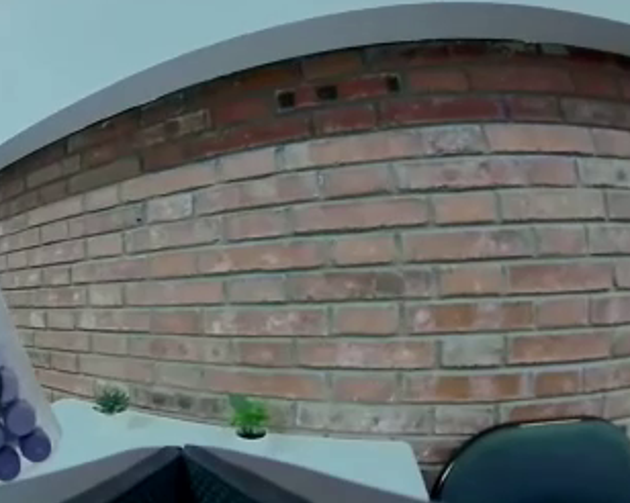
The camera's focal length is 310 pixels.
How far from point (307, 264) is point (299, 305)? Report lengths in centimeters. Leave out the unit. 7.2
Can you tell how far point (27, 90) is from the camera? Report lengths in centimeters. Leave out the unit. 46.4
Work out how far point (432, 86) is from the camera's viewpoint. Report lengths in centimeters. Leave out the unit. 55.8
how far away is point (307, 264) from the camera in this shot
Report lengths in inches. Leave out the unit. 21.5
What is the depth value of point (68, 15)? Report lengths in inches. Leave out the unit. 18.3
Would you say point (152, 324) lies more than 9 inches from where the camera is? yes
